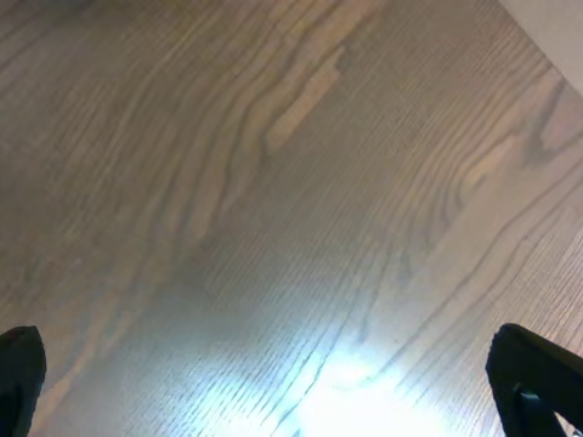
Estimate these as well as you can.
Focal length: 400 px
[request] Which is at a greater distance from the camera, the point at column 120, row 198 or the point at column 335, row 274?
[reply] The point at column 335, row 274
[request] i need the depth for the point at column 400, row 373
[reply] Roughly 390 mm
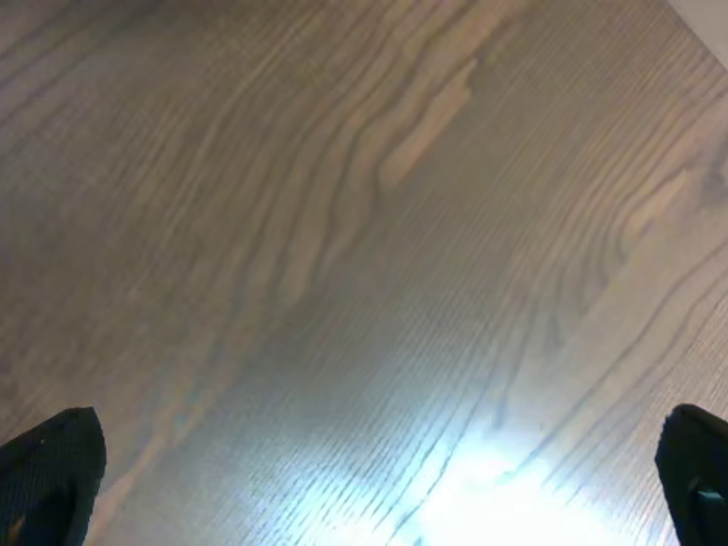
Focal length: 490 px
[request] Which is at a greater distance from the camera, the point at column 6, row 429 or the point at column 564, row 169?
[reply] The point at column 564, row 169
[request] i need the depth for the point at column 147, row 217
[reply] Roughly 328 mm
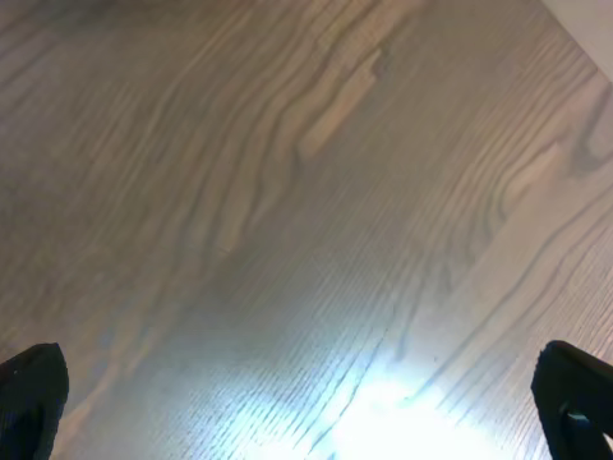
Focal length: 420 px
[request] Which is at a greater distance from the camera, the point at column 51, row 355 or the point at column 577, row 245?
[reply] The point at column 577, row 245
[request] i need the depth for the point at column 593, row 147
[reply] Roughly 413 mm
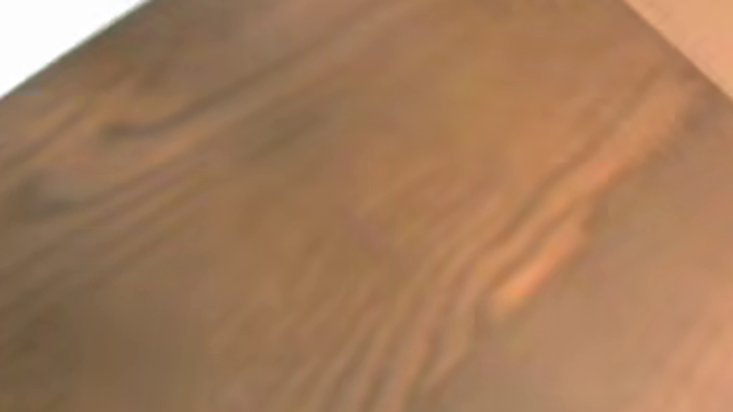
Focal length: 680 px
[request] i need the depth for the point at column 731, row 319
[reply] Roughly 491 mm
